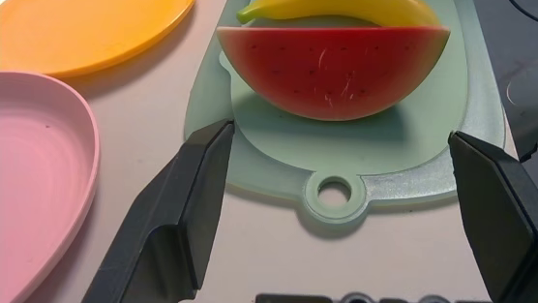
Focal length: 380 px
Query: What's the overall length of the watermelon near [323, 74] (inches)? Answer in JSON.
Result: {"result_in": 4.3}
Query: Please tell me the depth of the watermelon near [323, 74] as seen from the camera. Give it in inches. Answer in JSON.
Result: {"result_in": 8.7}
